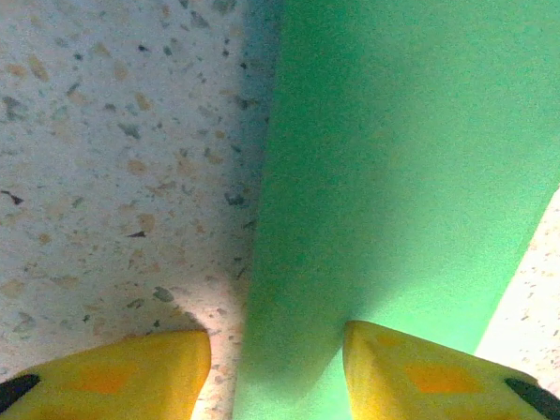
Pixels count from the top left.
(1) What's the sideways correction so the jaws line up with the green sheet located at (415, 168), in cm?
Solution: Right: 3.3 cm.
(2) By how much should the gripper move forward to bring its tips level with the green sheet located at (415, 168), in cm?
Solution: Approximately 1.0 cm.
